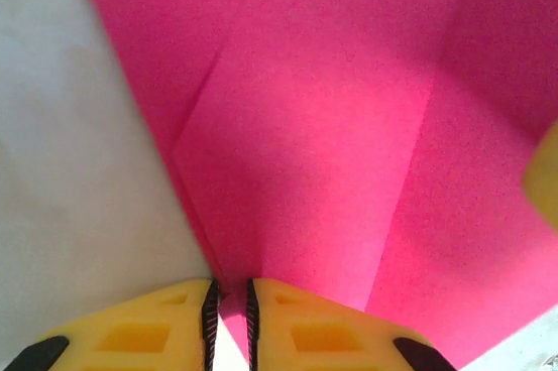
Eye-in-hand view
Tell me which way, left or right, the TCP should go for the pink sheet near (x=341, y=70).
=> right
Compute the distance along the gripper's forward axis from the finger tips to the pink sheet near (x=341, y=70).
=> approx. 0.010 m
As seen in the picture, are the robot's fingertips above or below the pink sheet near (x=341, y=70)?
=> below
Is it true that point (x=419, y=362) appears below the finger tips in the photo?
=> yes
